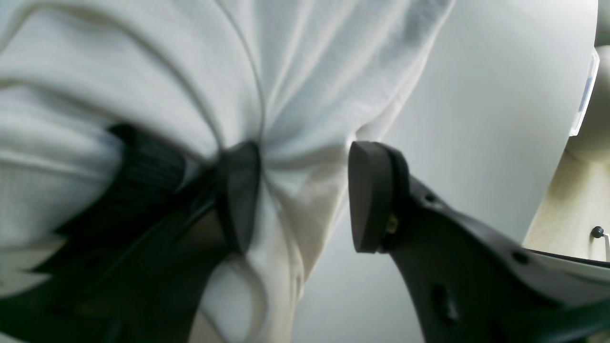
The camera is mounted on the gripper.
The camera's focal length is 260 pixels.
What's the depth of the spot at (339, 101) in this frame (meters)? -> 0.126 m
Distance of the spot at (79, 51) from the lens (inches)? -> 3.6 in
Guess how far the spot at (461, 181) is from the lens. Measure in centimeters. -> 16.7 cm
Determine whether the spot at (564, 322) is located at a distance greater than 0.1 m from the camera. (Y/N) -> N
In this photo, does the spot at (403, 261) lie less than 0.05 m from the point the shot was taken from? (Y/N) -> N
